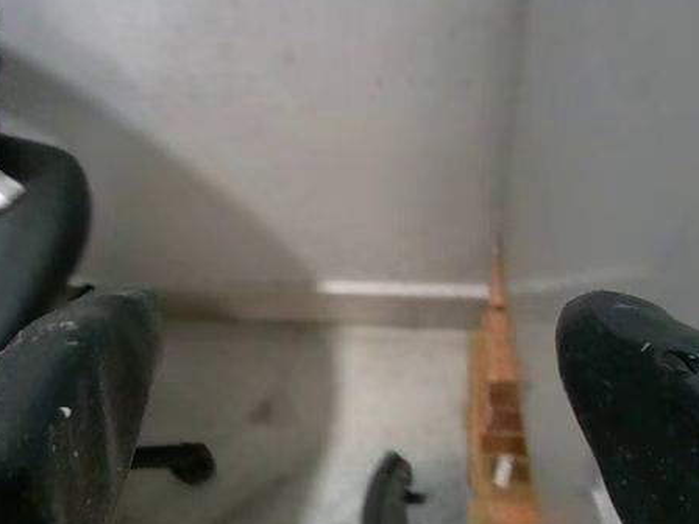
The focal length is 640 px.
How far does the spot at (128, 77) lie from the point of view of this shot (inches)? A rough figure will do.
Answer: Around 27 in
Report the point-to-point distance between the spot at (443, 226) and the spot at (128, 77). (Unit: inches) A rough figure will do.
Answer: Around 16 in
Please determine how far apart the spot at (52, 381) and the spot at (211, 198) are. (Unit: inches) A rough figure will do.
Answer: Around 30 in
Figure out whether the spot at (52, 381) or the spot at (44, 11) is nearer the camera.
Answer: The spot at (52, 381)
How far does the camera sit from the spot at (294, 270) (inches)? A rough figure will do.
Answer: Around 35 in
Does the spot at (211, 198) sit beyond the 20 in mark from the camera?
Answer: Yes
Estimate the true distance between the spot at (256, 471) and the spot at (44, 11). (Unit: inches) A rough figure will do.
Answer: Around 23 in
